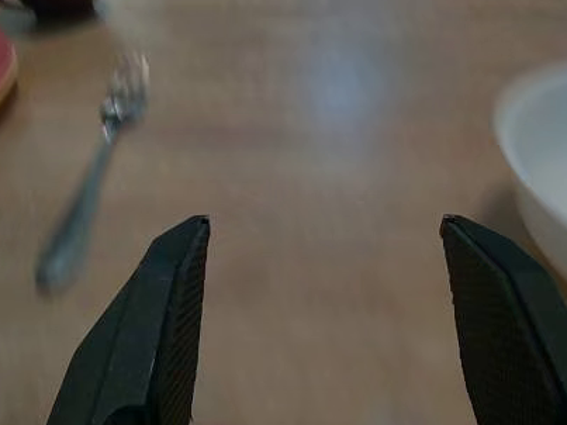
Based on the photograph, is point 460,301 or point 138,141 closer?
point 460,301

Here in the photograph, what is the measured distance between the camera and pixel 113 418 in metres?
0.07

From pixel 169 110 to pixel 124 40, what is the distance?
0.10 metres

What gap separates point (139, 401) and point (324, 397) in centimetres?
10.2

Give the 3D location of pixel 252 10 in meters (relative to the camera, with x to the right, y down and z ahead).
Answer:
(-0.022, -0.147, 0.404)

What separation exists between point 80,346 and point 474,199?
0.19 m

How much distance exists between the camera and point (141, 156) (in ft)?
0.83

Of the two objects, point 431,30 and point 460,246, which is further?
point 431,30

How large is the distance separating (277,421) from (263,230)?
0.253 ft

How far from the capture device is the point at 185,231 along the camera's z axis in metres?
0.10

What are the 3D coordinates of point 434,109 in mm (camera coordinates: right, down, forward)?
(76, -52, 288)

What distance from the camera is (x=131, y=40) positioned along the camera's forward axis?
35.9cm

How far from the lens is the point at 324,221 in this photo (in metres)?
0.22

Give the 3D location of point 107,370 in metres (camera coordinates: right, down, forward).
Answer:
(-0.020, 0.018, 0.066)

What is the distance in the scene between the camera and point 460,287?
10.1cm

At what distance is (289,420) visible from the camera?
158 millimetres

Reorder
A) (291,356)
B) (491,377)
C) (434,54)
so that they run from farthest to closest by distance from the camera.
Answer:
1. (434,54)
2. (291,356)
3. (491,377)

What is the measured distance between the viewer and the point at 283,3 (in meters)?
0.41

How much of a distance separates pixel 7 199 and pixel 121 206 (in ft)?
0.16

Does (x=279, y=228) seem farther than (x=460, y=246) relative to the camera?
Yes

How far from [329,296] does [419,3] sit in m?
0.29

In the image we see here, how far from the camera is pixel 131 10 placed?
0.40 metres

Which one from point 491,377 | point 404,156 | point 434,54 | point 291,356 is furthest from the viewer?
point 434,54
